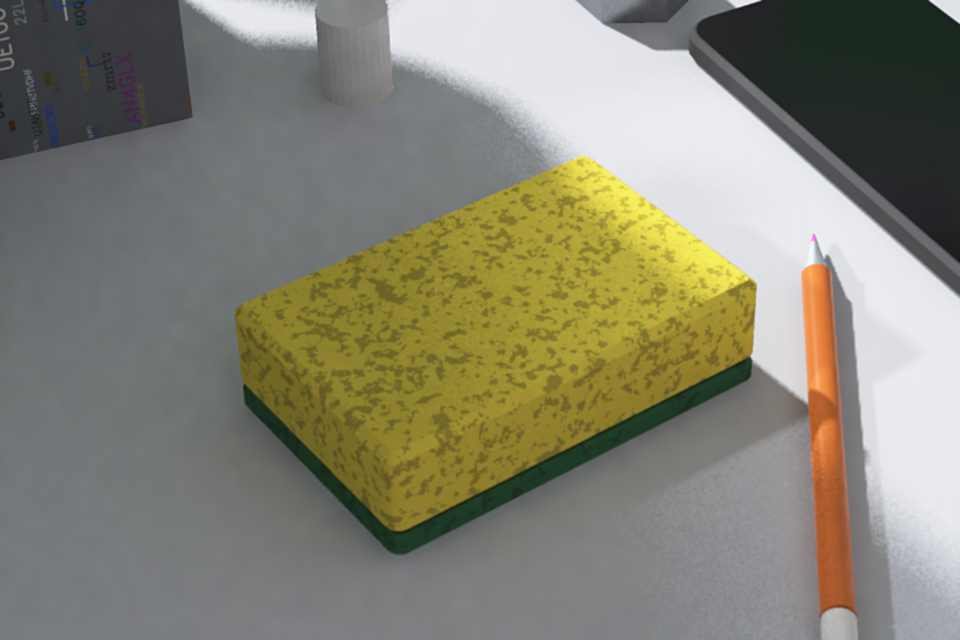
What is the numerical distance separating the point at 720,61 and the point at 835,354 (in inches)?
4.91

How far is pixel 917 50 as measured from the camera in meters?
0.63

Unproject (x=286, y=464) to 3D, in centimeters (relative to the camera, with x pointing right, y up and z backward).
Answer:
(-4.3, -3.2, -52.0)

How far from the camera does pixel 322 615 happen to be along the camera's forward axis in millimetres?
483

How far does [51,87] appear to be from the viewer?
60.8 centimetres

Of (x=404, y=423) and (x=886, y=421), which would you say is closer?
(x=404, y=423)

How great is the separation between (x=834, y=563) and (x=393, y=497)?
0.304 ft

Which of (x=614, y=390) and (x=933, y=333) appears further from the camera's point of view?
(x=933, y=333)

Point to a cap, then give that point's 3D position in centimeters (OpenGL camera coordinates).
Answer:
[354, 51], at (-3.4, 7.2, -62.0)

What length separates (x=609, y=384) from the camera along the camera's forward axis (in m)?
0.51

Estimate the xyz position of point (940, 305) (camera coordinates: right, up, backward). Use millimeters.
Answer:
(111, 4, -558)

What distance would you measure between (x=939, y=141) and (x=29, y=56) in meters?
0.24

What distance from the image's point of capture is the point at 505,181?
23.73 inches

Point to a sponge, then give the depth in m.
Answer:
(493, 349), 0.504 m

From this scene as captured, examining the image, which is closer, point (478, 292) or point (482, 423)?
point (482, 423)

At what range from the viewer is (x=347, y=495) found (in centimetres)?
50.4

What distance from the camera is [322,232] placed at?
1.927 feet

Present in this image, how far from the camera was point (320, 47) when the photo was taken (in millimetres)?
626

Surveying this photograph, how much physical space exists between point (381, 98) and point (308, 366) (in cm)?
15.0
